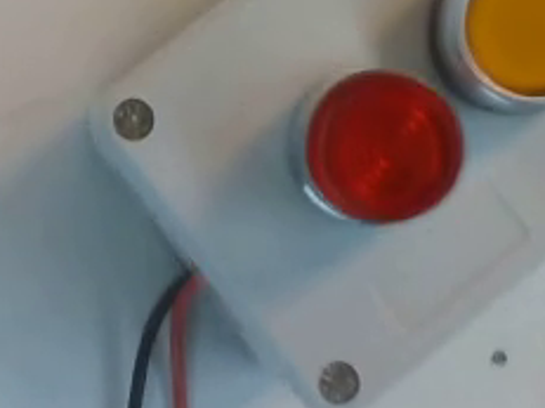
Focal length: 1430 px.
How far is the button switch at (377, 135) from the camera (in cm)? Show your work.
True size: about 2.6 cm
Endpoints: (377, 69), (377, 225)
Size in the image = 225 - 69 = 156 px
Depth = focal length * true size / size in the image = 1430 * 2.6 / 156 = 23.8 cm
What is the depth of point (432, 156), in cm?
24.4
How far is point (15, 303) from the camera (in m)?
0.329
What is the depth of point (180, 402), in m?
0.325
